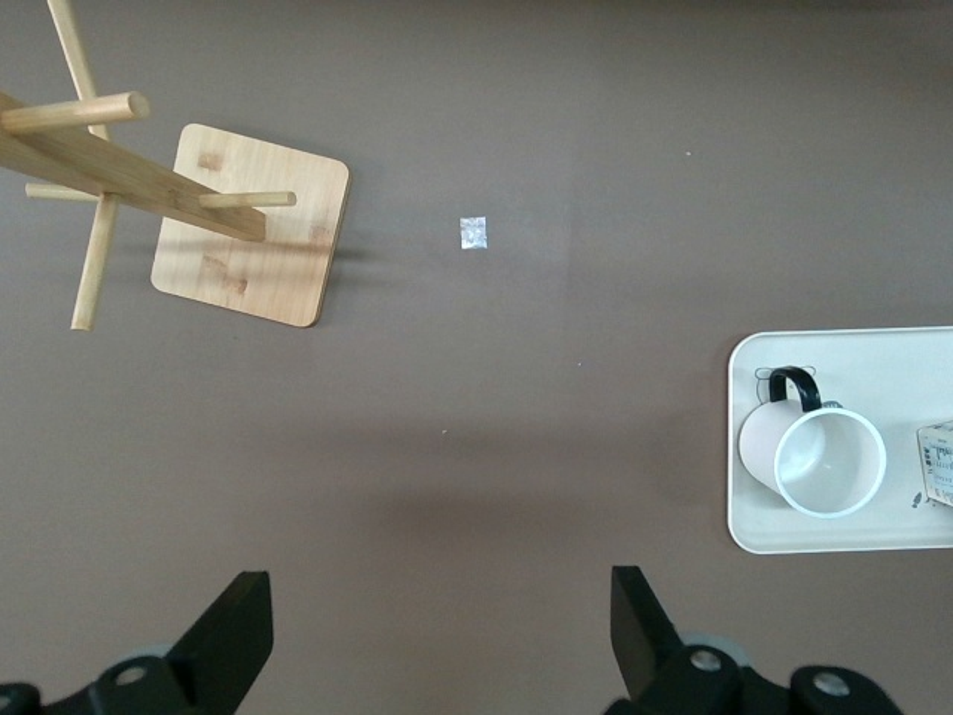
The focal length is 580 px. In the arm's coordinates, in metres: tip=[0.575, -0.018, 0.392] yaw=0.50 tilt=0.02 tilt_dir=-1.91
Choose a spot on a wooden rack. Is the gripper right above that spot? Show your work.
Wooden rack: pixel (238, 224)
Going straight down, the gripper lands at: (476, 387)
Gap right in the image ≈ -0.196 m
Gap up in the image ≈ 0.153 m
Image right, in the arm's axes = (cos(yaw), sin(yaw)) = (cos(0.50), sin(0.50)) = (0.878, 0.479)
Image up, in the arm's axes = (-sin(yaw), cos(yaw)) = (-0.479, 0.878)
Move = gap right × image right + gap up × image up = -0.196 × (0.878, 0.479) + 0.153 × (-0.479, 0.878) = (-0.245, 0.040) m
New position = tip + move = (0.575, -0.018) + (-0.245, 0.040) = (0.330, 0.022) m
Distance to move = √((-0.245)² + 0.040²) = 0.248 m
Lined up (within 0.02 m)? 0.248 ≥ 0.02, so no
